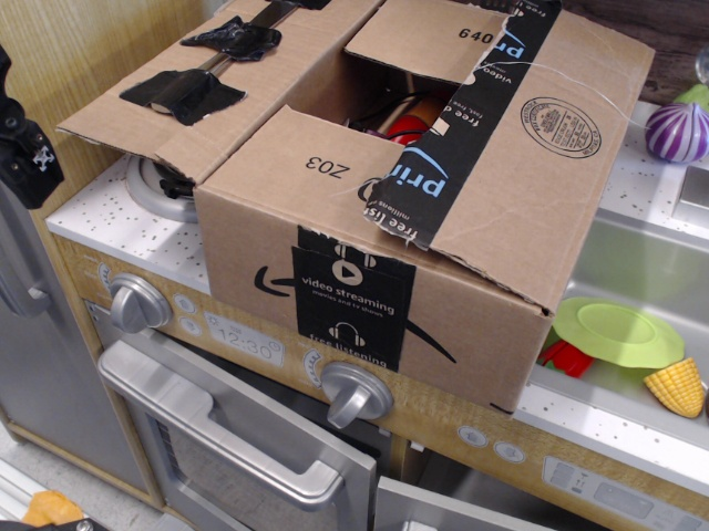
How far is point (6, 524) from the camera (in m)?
0.262
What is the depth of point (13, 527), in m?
0.261
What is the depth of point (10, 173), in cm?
33.6
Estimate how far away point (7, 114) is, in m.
0.323
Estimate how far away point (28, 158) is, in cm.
33.5
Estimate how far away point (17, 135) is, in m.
0.317
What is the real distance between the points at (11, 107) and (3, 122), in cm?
0.9
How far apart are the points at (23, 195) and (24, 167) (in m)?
0.022
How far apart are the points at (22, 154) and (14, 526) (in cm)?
17.6
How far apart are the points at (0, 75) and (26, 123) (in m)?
0.037
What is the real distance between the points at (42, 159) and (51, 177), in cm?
3.9
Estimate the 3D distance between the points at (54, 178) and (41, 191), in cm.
1.1
